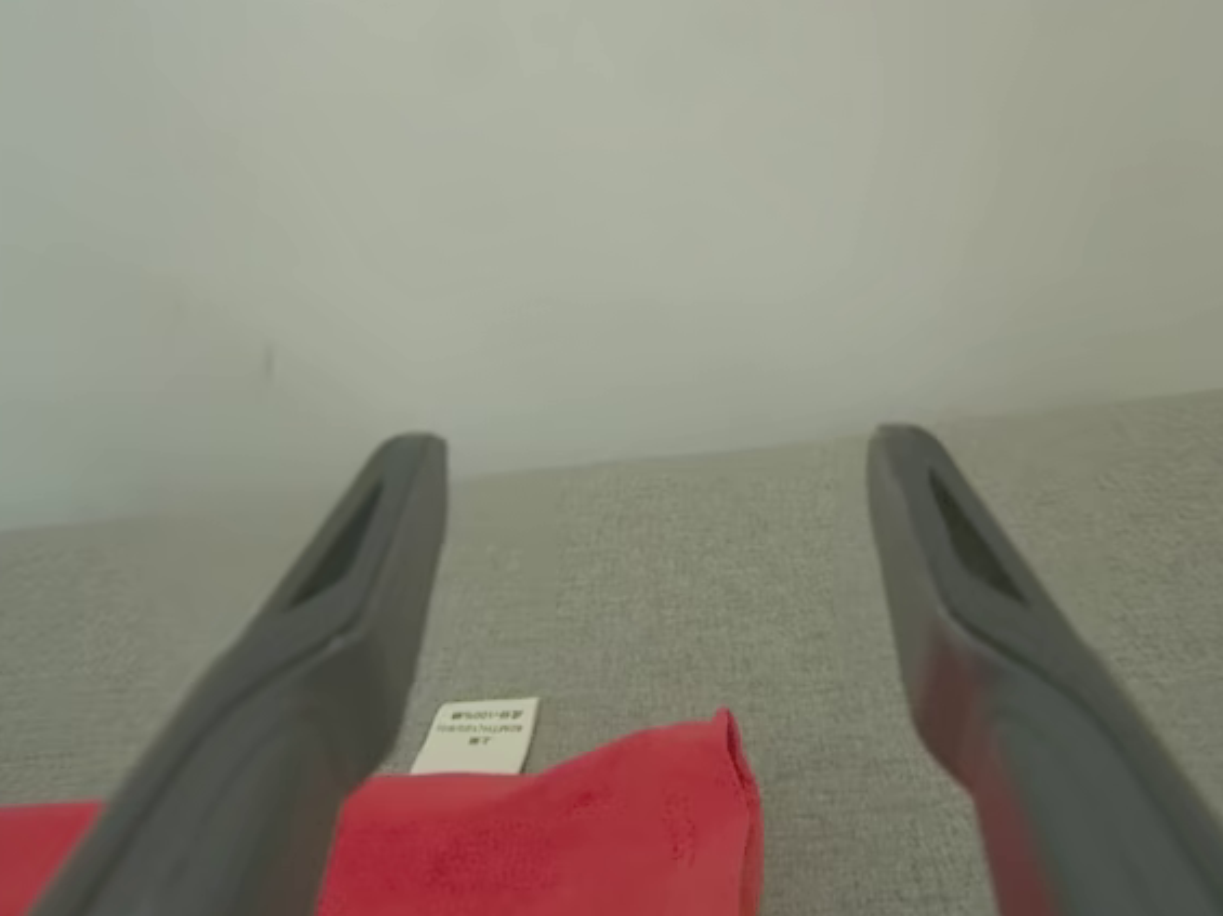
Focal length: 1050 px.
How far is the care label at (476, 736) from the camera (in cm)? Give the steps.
True size ≈ 2.7 cm
Edge pixels: (427, 736), (533, 736)
Apparent size = 533 - 427 = 106 px
Distance from the camera = focal length * true size / apparent size = 1050 * 2.7 / 106 = 26.7 cm
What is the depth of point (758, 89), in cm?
45.6
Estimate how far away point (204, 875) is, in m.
0.064
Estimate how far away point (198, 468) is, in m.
0.525
